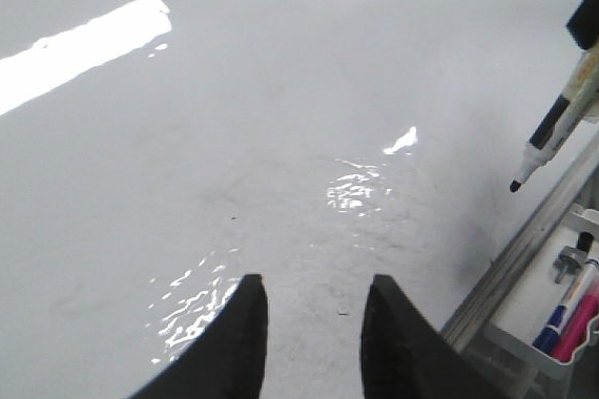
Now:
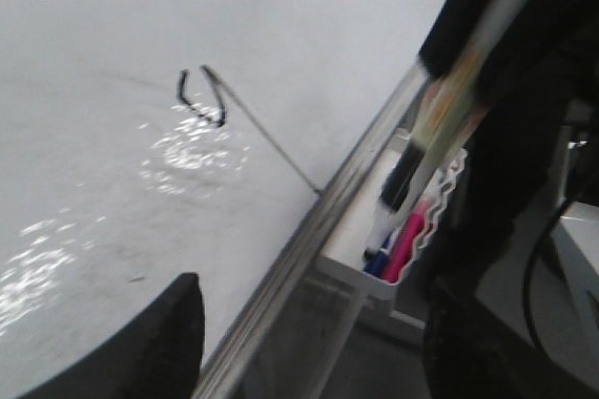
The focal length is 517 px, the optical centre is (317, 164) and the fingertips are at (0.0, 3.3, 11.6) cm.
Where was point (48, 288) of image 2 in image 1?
[286, 309]
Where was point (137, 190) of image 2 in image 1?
[343, 246]
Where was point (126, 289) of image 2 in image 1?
[336, 319]
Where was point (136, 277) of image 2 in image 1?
[342, 312]
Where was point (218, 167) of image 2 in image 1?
[403, 233]
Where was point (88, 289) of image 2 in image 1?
[311, 315]
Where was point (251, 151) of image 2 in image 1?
[429, 222]
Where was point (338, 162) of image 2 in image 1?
[509, 236]
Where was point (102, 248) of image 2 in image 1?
[320, 286]
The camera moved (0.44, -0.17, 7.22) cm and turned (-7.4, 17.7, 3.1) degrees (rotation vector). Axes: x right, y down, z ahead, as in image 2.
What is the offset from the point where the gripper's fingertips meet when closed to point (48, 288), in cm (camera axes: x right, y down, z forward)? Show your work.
In image 1: (286, 309)
Lens distortion: small
With the camera's turn undone = (286, 309) rotated by (7.4, -17.7, -3.1) degrees = (127, 252)
Disparity in x = 127 - 48 = 79 px
Pixels from centre = 127 - 317 = -190 px
Depth = (focal length * move right - pixels from centre * move ahead) / disparity = (517 * 0.44 - (-190) * 7.22) / 79 = (227.48 - (-1371.8)) / 79 = 1599.28 / 79 = 20.2 cm
Right of the camera ~ -10.3 cm
Down from the camera ~ 4.8 cm
From the fingertips = (right, down, depth) - fingertips = (-10.3, 4.8, 20.2) - (0.0, 3.3, 11.6) = (-10.3, 1.5, 8.6) cm
Between the fingers? no
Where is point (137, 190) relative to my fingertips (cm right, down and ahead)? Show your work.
In image 1: (343, 246)
Lens distortion: small
With the camera's turn undone = (343, 246) rotated by (7.4, -17.7, -3.1) degrees = (183, 182)
Disparity in x = 183 - 137 = 46 px
Pixels from centre = 183 - 317 = -134 px
Depth = (focal length * move right - pixels from centre * move ahead) / disparity = (517 * 0.44 - (-134) * 7.22) / 46 = (227.48 - (-967.48)) / 46 = 1194.96 / 46 = 26.0 cm
Right of the camera = (x - centre x) * depth / focal length = (137 - 317) * 26.0 / 517 = -9.1 cm
Down from the camera = (y - centre y) * depth / focal length = (190 - 164) * 26.0 / 517 = 1.3 cm
From the fingertips = (right, down, depth) - fingertips = (-9.1, 1.3, 26.0) - (0.0, 3.3, 11.6) = (-9.1, -2.0, 14.4) cm
Between the fingers? no
